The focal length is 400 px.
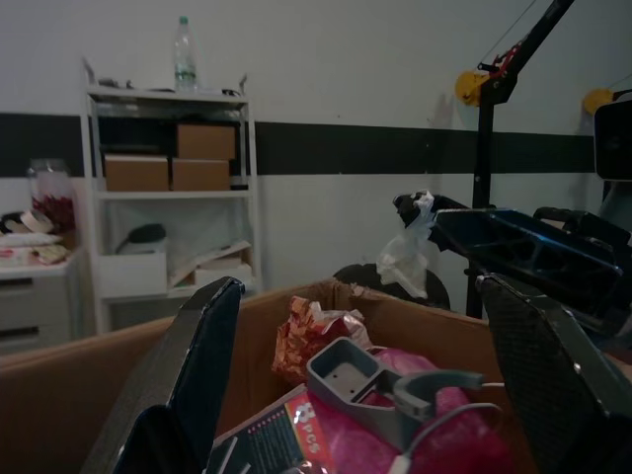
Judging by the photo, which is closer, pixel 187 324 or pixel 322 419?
pixel 187 324

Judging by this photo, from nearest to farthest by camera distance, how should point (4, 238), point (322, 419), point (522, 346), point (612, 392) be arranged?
point (612, 392) < point (522, 346) < point (322, 419) < point (4, 238)

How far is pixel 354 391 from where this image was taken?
279 millimetres

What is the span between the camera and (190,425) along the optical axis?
0.225ft

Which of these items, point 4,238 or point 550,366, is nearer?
point 550,366

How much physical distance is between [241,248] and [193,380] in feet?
4.71

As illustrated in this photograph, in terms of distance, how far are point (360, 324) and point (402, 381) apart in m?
0.13

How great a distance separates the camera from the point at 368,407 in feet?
0.84

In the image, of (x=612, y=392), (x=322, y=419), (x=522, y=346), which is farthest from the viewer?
(x=322, y=419)

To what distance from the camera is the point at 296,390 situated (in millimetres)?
292

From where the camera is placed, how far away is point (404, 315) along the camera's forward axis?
1.408 ft

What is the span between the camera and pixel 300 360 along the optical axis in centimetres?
37.6

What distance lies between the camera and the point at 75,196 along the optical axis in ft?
4.63

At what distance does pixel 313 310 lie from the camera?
380 millimetres

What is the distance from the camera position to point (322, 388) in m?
0.28

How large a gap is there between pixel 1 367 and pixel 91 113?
52.99 inches

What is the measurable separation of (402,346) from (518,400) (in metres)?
0.36

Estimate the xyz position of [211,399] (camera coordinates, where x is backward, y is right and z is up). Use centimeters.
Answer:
(-8.0, -2.2, -3.3)

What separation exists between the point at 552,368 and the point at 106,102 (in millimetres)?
1605

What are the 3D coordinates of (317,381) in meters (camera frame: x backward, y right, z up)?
(-0.285, -0.001, -0.105)

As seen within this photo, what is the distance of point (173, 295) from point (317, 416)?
119.8cm

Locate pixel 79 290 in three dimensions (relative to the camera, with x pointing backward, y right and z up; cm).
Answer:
(-126.7, -76.1, -17.8)

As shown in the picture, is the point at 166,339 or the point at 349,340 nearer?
the point at 166,339
